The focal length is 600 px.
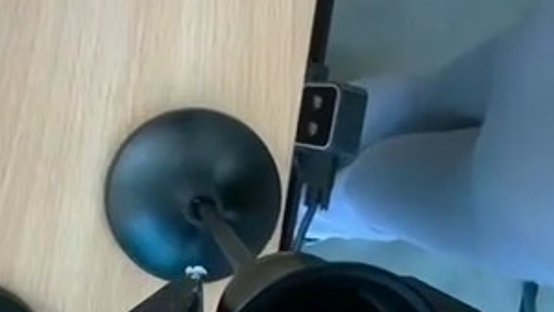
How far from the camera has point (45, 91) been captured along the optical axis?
216mm

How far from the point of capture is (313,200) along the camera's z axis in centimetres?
42.7

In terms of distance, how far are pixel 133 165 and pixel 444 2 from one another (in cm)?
158.4

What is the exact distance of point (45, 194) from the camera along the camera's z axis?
21.8cm

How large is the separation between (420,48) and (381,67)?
0.457 ft

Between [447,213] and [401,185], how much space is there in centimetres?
10.0

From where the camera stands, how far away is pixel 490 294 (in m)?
1.740

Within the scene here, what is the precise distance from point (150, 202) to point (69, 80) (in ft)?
0.178

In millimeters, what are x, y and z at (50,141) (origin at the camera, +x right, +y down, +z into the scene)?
(-84, -5, 218)

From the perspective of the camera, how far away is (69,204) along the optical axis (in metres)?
0.223

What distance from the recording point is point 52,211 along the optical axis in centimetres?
22.0

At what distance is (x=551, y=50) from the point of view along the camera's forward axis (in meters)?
0.653

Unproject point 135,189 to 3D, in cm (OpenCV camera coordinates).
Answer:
(-5.4, 1.3, 22.6)

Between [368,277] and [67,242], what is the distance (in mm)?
172

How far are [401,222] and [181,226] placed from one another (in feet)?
2.242

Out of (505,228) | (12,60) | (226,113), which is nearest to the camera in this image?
(12,60)

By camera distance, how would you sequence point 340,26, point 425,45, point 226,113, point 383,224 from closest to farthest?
point 226,113 → point 383,224 → point 340,26 → point 425,45

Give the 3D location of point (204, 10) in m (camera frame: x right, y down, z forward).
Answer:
(-0.030, -0.058, 0.246)

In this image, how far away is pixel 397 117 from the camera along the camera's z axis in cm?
98.0

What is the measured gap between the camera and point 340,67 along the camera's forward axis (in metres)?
1.516

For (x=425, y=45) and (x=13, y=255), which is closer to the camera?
(x=13, y=255)

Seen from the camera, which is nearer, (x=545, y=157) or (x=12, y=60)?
(x=12, y=60)

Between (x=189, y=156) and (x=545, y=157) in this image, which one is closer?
(x=189, y=156)
